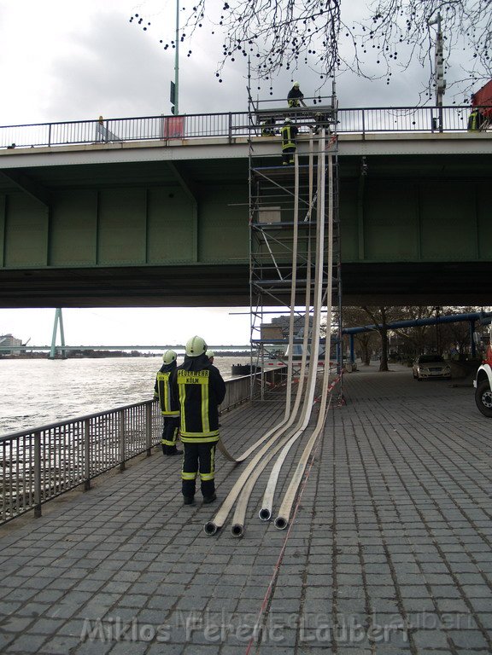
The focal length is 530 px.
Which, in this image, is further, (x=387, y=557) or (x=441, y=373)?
(x=441, y=373)

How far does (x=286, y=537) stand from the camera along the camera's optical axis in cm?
469

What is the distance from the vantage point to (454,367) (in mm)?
29109

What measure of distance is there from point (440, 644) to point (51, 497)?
4.44 metres

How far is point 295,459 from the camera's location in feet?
26.6

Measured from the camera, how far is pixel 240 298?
27141mm

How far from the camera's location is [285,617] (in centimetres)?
327

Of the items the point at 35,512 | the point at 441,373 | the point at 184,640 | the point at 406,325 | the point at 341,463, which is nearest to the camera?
the point at 184,640

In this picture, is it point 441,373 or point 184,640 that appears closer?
point 184,640

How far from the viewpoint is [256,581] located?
149 inches

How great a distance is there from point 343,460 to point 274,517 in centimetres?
302

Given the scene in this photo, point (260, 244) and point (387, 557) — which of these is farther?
point (260, 244)

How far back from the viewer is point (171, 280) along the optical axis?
1959cm

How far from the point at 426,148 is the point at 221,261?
242 inches

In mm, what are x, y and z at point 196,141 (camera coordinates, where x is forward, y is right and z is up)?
(13750, -1289, 4816)

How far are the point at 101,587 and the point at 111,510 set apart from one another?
201 centimetres

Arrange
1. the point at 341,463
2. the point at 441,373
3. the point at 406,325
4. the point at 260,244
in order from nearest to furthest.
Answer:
the point at 341,463 < the point at 260,244 < the point at 441,373 < the point at 406,325

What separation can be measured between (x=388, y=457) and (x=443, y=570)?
14.2 feet

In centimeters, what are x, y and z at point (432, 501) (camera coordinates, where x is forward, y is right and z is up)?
(566, 198, -185)

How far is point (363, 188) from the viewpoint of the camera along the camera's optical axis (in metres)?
14.8

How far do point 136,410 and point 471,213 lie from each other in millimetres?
11082

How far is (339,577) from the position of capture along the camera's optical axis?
3.81m

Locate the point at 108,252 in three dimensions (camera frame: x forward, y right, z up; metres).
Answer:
(15.49, -4.01, 2.20)
